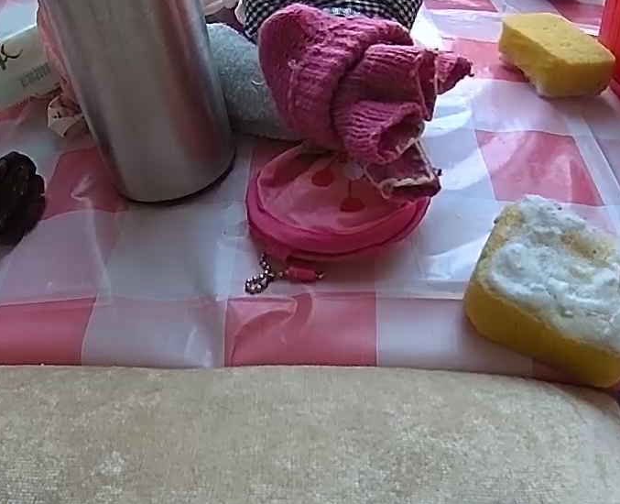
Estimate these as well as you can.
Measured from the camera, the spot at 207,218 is twenty-four centimetres away.
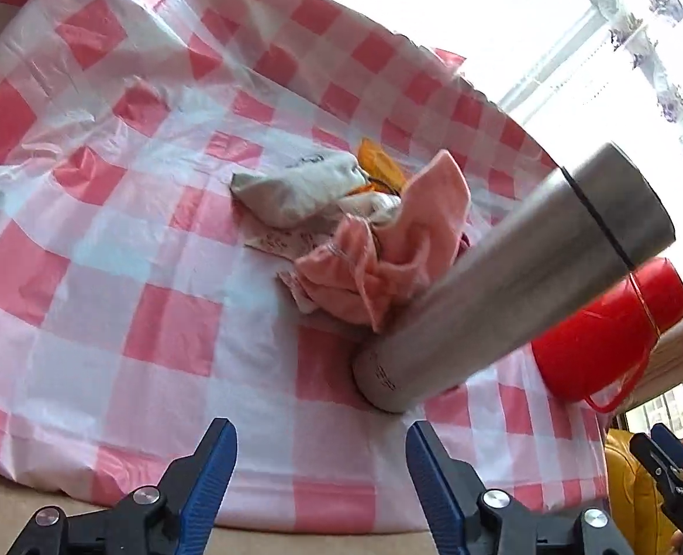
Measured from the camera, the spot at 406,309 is twenty-two centimetres away.
